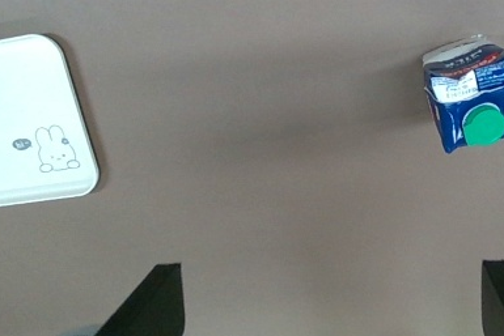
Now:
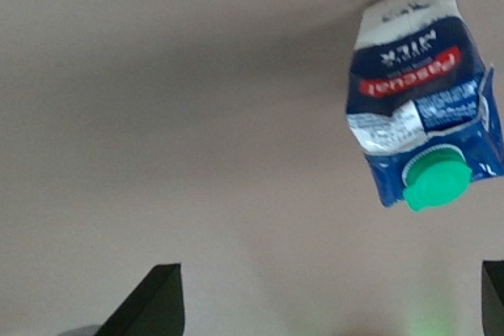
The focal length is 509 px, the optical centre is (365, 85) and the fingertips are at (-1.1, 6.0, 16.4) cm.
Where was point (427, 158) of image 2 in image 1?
[479, 108]
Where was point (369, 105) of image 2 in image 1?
[443, 76]
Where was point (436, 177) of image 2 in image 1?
[485, 120]
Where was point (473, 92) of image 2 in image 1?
out of view
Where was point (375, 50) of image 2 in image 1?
[439, 63]
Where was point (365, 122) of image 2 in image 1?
[442, 81]
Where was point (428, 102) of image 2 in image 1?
[482, 70]
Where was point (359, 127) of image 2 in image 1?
[438, 84]
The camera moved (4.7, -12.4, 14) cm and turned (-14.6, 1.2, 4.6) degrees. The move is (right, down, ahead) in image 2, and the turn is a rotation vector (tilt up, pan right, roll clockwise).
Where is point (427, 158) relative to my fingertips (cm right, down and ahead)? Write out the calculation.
In image 1: (479, 108)
Lens distortion: small
With the camera's turn undone = (479, 108) rotated by (14.6, -1.2, -4.6) degrees = (467, -32)
Shift in y = -32 - 158 = -190 px
Pixels from centre = -32 - 85 = -117 px
Depth = (focal length * move down - pixels from centre * move ahead) / shift = (509 * (-12.4) - (-117) * 14) / (-190) = (-6311.6 - (-1638)) / (-190) = -4673.6 / (-190) = 24.6 cm
Right of the camera = (x - centre x) * depth / focal length = (427 - 365) * 24.6 / 509 = 3.0 cm
Down from the camera = (y - centre y) * depth / focal length = (158 - 85) * 24.6 / 509 = 3.5 cm
From the fingertips = (right, down, depth) - fingertips = (3.0, 3.5, 24.6) - (-1.1, 6.0, 16.4) = (4.1, -2.5, 8.2) cm
Between the fingers? no
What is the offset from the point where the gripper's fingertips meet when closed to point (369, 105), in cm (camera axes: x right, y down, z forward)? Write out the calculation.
In image 1: (443, 76)
Lens distortion: small
With the camera's turn undone = (443, 76) rotated by (14.6, -1.2, -4.6) degrees = (429, -63)
Shift in y = -63 - 105 = -168 px
Pixels from centre = -63 - 85 = -148 px
Depth = (focal length * move down - pixels from centre * move ahead) / shift = (509 * (-12.4) - (-148) * 14) / (-168) = (-6311.6 - (-2072)) / (-168) = -4239.6 / (-168) = 25.2 cm
Right of the camera = (x - centre x) * depth / focal length = (369 - 365) * 25.2 / 509 = 0.2 cm
Down from the camera = (y - centre y) * depth / focal length = (105 - 85) * 25.2 / 509 = 1.0 cm
From the fingertips = (right, down, depth) - fingertips = (0.2, 1.0, 25.2) - (-1.1, 6.0, 16.4) = (1.3, -5.0, 8.8) cm
Between the fingers? no
